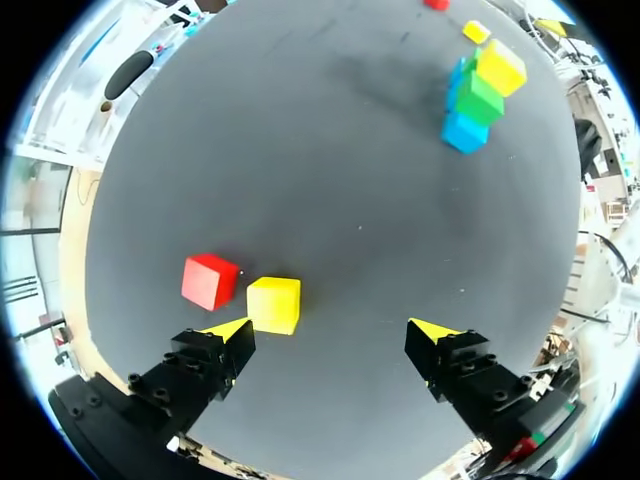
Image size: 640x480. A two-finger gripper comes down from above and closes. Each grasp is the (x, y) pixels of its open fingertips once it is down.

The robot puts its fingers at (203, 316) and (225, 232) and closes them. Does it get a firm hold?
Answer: Yes

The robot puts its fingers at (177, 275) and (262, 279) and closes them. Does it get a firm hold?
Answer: No

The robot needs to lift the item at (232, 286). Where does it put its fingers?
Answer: [[212, 323], [221, 225]]

